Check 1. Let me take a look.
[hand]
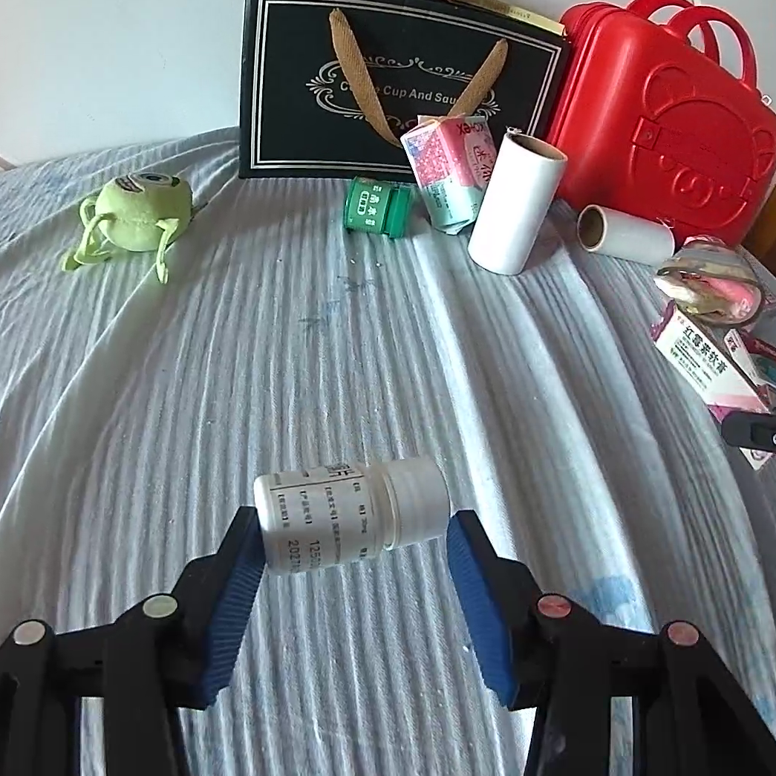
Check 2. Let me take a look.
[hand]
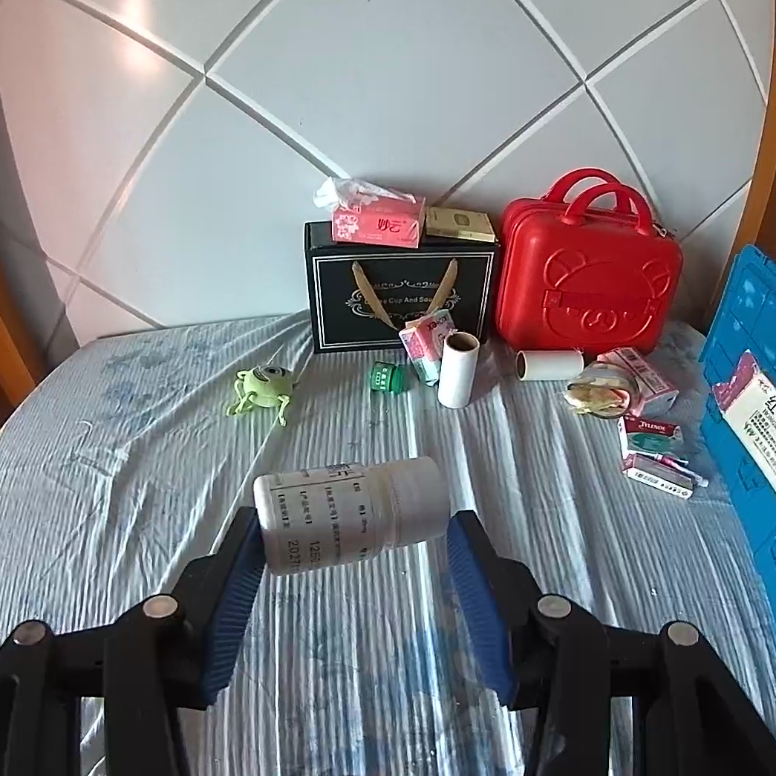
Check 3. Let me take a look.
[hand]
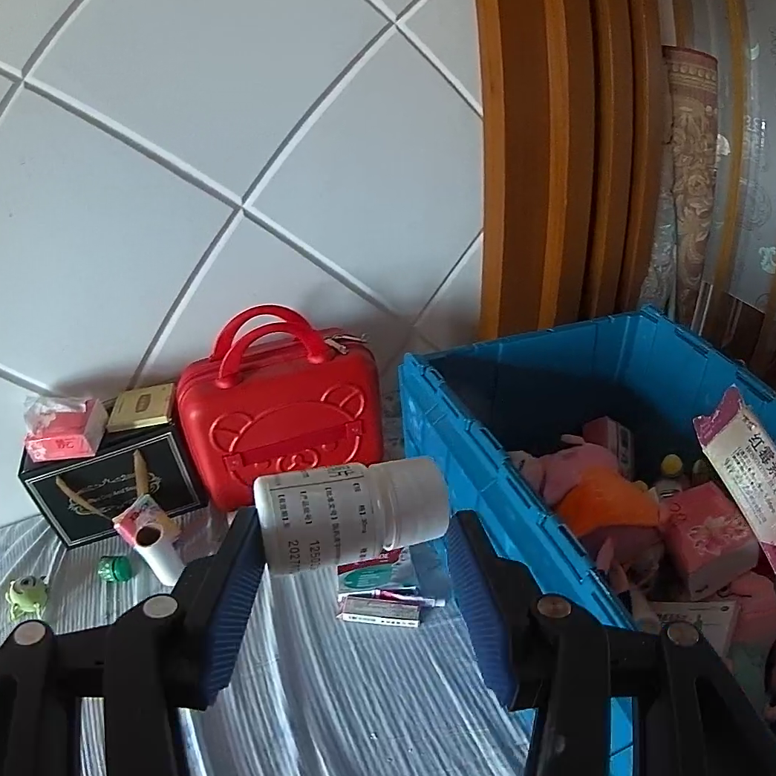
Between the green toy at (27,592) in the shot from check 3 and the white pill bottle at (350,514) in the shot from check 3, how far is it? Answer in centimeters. Around 71 cm.
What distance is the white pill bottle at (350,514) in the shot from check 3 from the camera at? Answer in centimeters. About 11 cm from the camera.
